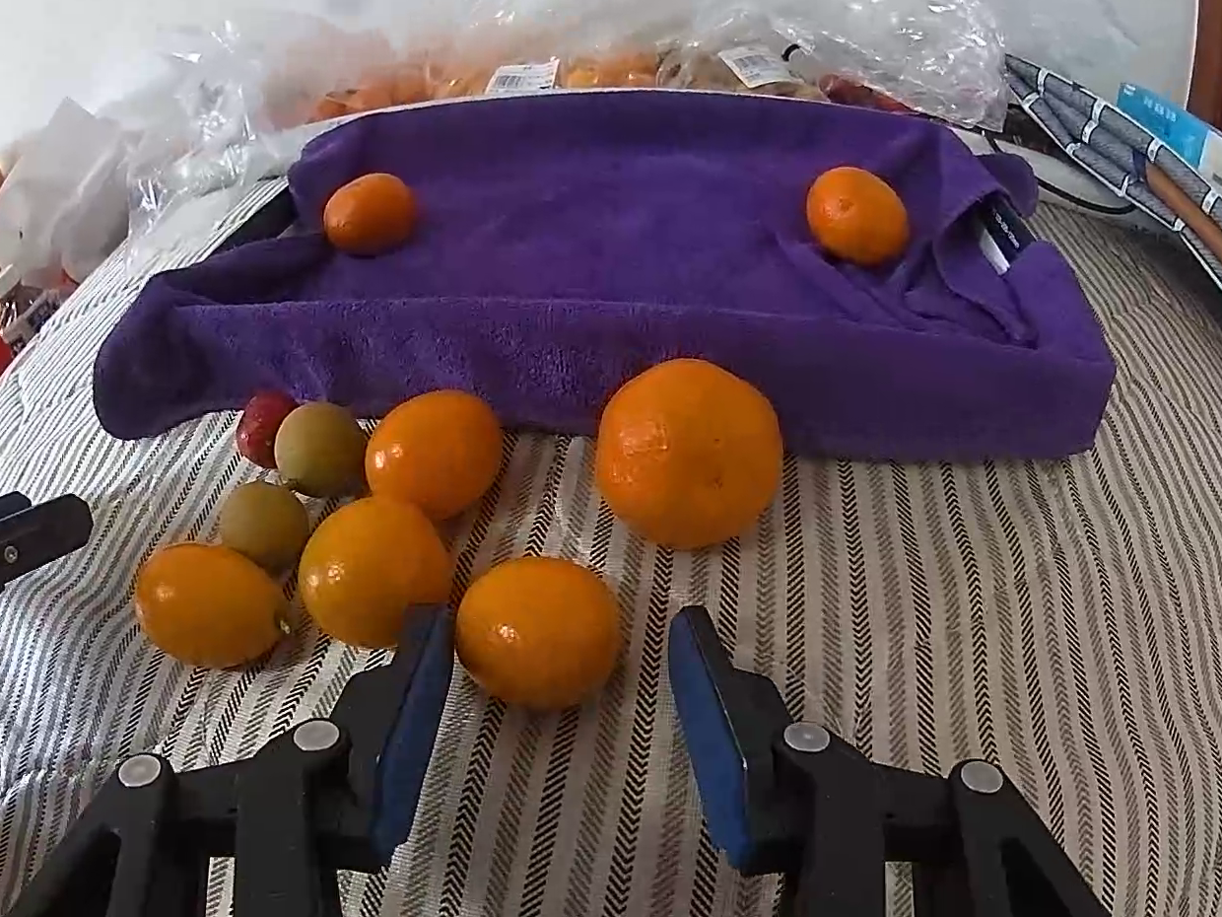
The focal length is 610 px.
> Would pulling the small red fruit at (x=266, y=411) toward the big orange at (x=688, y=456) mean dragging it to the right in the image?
yes
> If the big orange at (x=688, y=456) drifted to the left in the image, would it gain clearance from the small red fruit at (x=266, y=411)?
no
